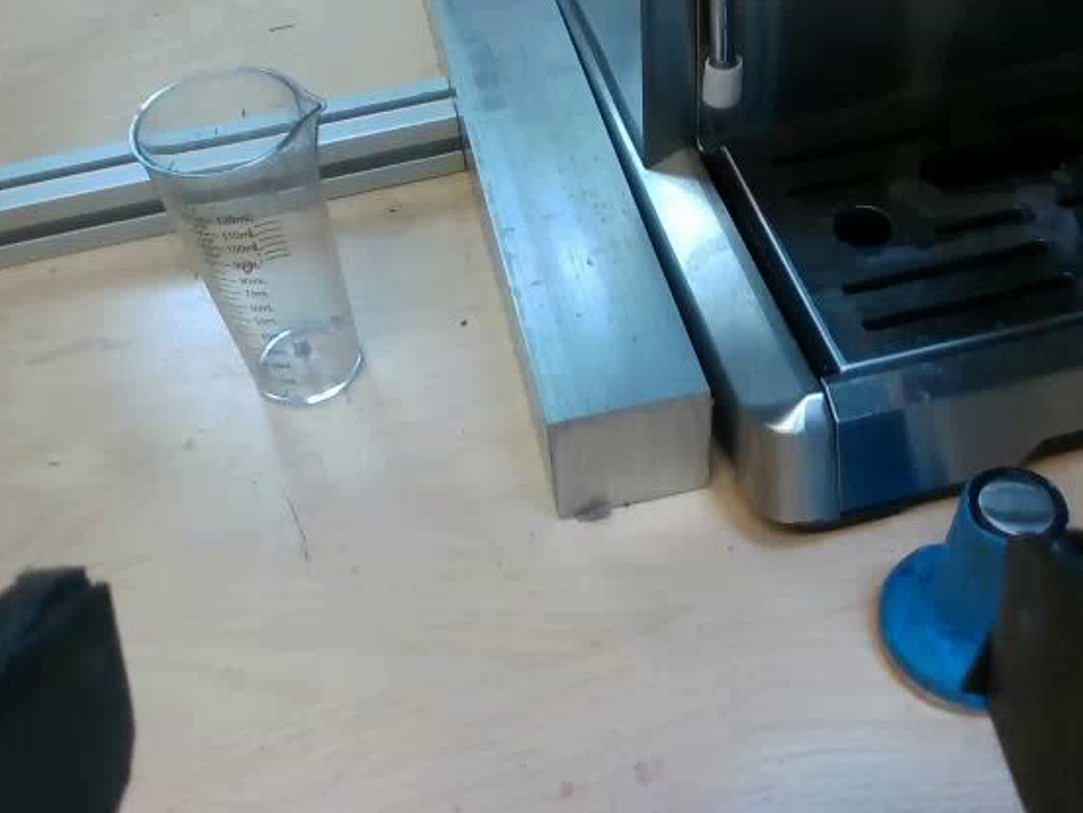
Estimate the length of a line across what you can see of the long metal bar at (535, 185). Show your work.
Physical size ≈ 5.1 cm
Edge pixels: (482, 199), (619, 164)
Apparent size = √((619 − 482)² + (199 − 164)²) = 141 px
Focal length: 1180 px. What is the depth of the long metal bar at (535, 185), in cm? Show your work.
Distance from the camera = focal length × physical size / apparent size = 1180 × 5.1 / 141 = 42.7 cm
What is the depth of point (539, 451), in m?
0.410
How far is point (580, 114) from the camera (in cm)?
44.8
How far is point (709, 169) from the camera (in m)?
0.418
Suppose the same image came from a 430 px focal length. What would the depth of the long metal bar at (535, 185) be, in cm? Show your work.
Distance from the camera = focal length × physical size / apparent size = 430 × 5.1 / 141 = 15.6 cm
